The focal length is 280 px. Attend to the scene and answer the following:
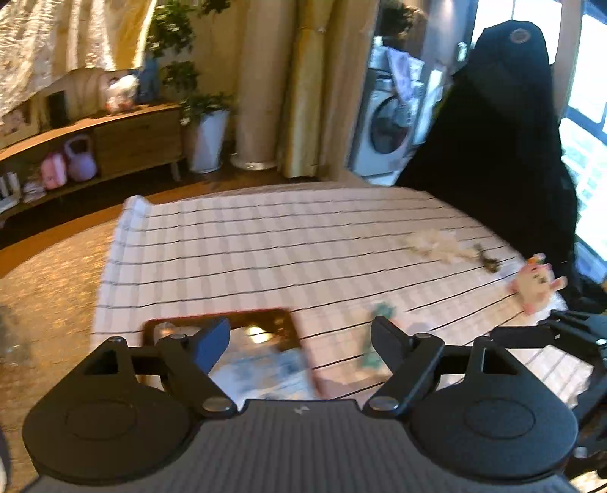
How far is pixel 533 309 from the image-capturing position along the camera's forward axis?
426 mm

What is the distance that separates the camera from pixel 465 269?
1.738ft

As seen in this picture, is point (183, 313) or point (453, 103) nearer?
point (183, 313)

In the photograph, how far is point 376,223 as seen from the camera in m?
0.616

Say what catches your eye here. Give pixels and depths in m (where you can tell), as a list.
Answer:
- gold patterned rug (57, 273): 0.371 m
- pink plush toy (535, 284): 0.427 m
- green-edged tissue pack (372, 359)
- red tin tray (307, 364): 0.277 m
- cream cloth (436, 247): 0.547 m
- dark clip (488, 262): 0.546 m

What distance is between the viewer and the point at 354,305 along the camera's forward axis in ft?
1.393

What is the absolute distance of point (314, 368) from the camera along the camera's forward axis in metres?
0.337

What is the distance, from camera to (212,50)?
1367 mm

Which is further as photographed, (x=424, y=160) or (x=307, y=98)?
(x=307, y=98)

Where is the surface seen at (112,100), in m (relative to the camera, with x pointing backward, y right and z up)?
(-1.140, -1.036, 0.840)

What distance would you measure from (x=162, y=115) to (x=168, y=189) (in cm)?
44.8

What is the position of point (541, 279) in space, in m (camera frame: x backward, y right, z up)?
(-0.420, 0.485, -0.053)

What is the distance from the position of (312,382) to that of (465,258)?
1.566 ft

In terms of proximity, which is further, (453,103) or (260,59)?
(260,59)

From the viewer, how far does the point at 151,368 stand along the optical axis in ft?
0.272

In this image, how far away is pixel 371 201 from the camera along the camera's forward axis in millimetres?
689

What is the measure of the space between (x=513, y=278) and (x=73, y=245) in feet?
3.139

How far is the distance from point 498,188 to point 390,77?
4.473 feet
